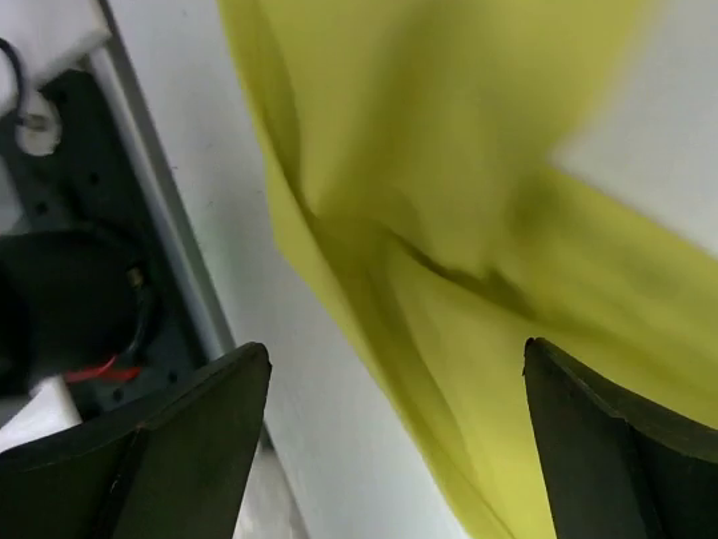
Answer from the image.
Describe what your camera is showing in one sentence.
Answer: A rumpled yellow cloth lies on a white surface between two dark gripper fingers, with some blurry black equipment and a bit of red off to the left.
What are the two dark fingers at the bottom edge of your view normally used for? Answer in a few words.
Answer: Gripping and picking up objects.
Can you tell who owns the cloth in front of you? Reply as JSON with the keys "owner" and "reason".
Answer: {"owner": null, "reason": "The photo doesn't show who owns the cloth."}
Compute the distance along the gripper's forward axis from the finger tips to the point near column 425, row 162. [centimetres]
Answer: Approximately 7.4 cm.
